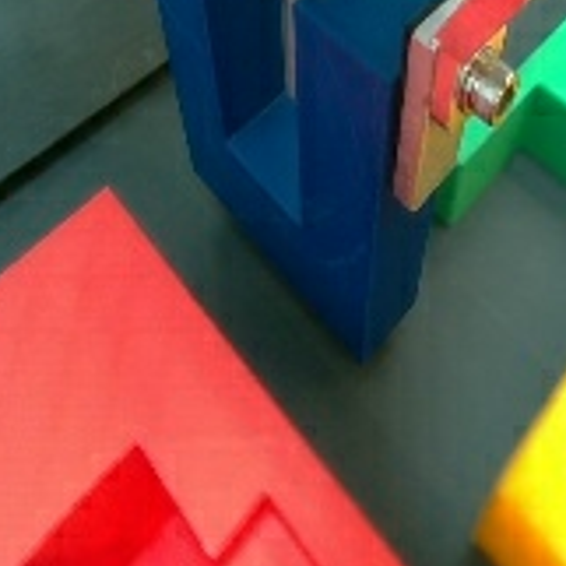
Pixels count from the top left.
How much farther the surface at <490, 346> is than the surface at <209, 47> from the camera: 28 mm.
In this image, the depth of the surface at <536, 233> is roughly 231 mm.
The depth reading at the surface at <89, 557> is 159 mm.
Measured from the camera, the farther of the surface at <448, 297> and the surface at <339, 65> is the surface at <448, 297>.
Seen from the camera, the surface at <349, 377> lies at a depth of 210 mm.
